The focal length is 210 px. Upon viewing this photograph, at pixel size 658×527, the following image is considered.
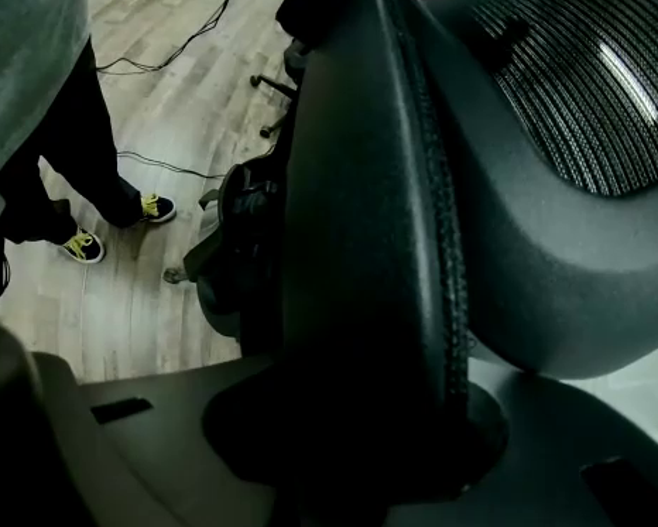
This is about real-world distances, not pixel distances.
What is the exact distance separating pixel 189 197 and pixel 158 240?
0.771ft

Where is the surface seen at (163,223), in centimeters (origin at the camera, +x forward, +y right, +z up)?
(78.0, -70.1, 14.3)

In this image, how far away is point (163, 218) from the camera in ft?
2.48

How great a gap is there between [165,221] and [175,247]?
0.397ft

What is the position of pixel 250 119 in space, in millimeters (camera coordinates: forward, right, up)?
(1028, -472, 804)

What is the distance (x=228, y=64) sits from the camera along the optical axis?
35.91 inches

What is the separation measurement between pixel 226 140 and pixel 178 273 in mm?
692

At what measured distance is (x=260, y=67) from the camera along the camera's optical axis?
1050 mm

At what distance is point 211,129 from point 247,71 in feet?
1.77

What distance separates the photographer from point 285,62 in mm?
765

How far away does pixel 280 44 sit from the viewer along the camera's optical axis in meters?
1.14

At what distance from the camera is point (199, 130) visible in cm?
86.0

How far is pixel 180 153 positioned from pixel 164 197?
23.8 cm

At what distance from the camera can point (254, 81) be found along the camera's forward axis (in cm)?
99.4

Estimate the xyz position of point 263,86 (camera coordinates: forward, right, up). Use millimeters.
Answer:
(1073, -456, 1106)

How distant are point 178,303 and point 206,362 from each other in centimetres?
27.5

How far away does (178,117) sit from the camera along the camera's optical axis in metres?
0.79

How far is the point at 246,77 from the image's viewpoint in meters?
0.99
